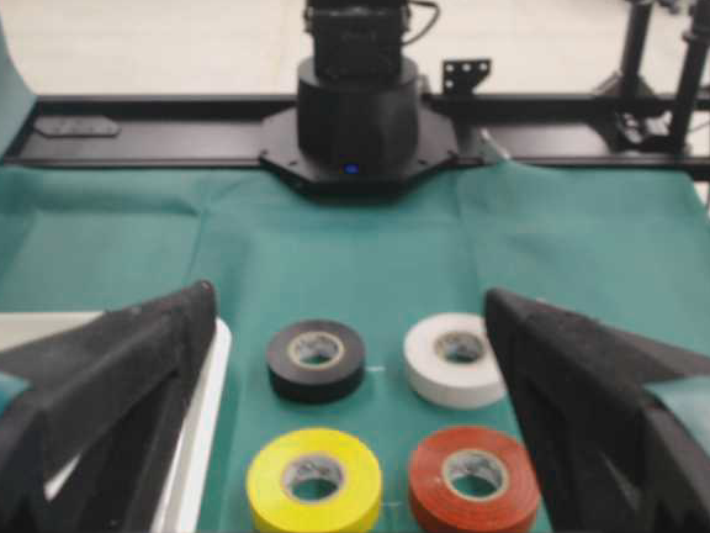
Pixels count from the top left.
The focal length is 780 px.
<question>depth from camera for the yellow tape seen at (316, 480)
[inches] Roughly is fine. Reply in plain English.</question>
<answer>The distance between the lens and the yellow tape seen at (316, 480) is 18 inches.</answer>
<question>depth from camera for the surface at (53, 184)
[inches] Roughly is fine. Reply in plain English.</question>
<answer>The distance between the lens and the surface at (53, 184) is 31 inches.</answer>
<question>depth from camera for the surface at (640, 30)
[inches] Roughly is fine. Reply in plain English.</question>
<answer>The distance between the lens and the surface at (640, 30) is 36 inches.</answer>
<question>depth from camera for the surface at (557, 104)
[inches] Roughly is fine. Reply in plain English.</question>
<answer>The distance between the lens and the surface at (557, 104) is 37 inches.</answer>
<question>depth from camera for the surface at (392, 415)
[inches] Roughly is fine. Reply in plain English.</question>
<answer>The distance between the lens and the surface at (392, 415) is 20 inches.</answer>
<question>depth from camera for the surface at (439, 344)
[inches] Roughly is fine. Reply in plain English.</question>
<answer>The distance between the lens and the surface at (439, 344) is 21 inches.</answer>
